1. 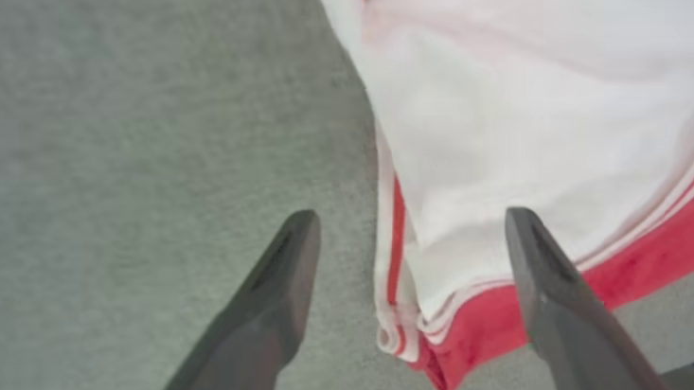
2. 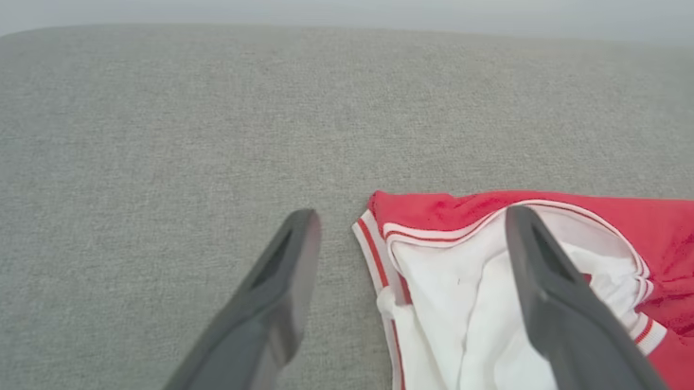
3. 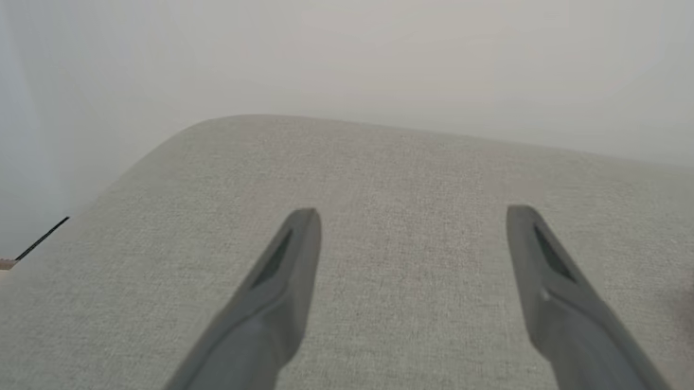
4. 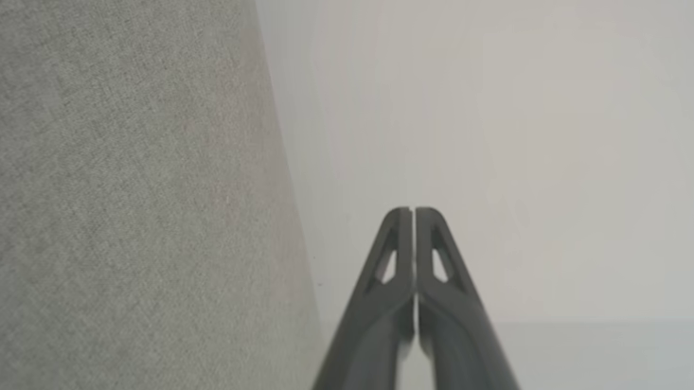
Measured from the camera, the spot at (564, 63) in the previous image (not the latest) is 22.1 inches away.
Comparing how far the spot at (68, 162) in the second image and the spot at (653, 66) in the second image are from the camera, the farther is the spot at (653, 66) in the second image.
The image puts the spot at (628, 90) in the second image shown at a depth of 14.9 inches.
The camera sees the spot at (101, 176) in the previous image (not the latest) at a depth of 32.8 inches.
